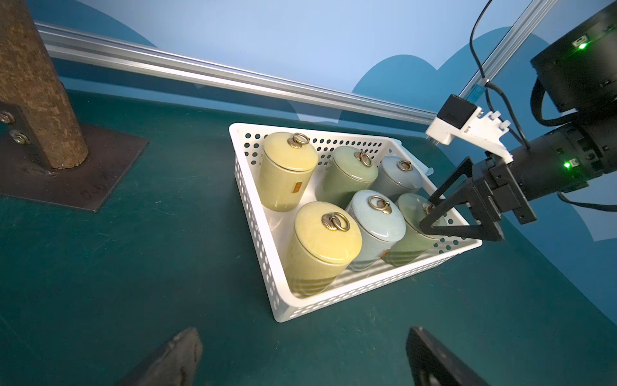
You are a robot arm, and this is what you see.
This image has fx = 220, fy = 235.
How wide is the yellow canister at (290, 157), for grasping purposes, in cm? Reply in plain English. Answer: The true width of the yellow canister at (290, 157) is 7.2 centimeters.
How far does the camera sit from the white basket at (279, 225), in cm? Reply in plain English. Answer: The distance from the camera to the white basket at (279, 225) is 31.5 centimeters.
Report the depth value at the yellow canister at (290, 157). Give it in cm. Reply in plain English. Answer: The yellow canister at (290, 157) appears at a camera distance of 28.0 centimeters.
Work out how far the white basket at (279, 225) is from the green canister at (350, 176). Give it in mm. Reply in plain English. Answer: In the real scene, the white basket at (279, 225) and the green canister at (350, 176) are separated by 124 millimeters, point to point.
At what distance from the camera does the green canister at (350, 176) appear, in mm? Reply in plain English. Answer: Measured from the camera, the green canister at (350, 176) is 315 millimeters away.
